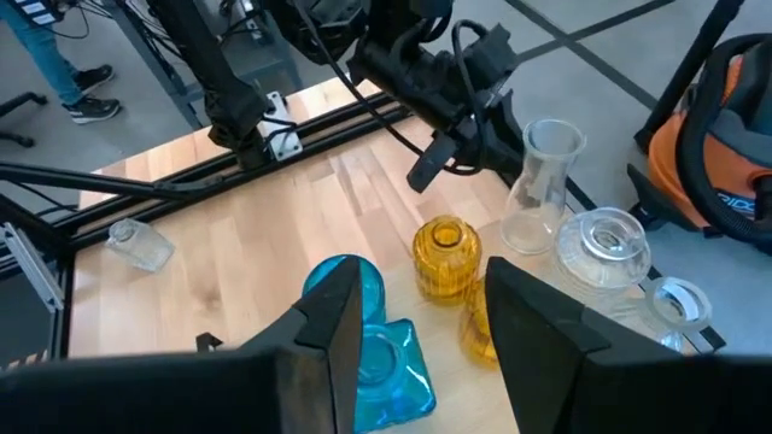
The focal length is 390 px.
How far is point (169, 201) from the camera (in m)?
0.69
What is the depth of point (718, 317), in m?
1.24
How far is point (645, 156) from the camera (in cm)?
165.4
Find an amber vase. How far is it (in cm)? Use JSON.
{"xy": [446, 241], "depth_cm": 33.0}
